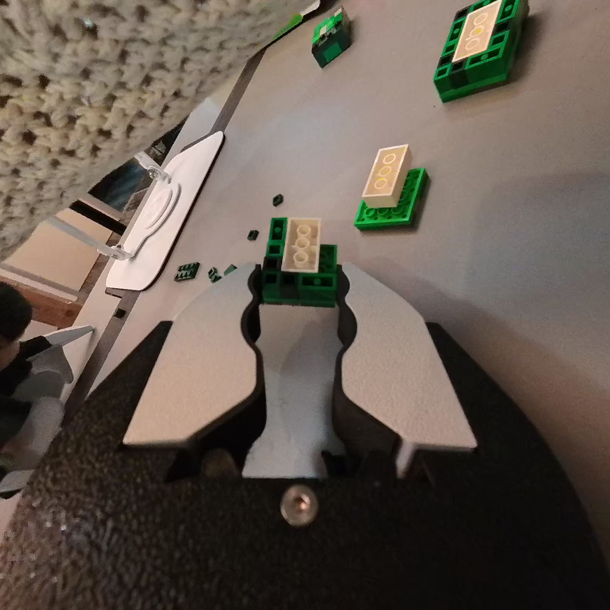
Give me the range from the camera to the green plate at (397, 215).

16 cm

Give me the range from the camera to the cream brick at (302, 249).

14 cm

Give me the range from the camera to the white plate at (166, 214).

37 cm

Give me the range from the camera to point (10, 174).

8 cm

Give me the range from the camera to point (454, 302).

13 cm

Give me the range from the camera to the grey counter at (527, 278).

12 cm

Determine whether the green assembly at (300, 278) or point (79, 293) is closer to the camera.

the green assembly at (300, 278)

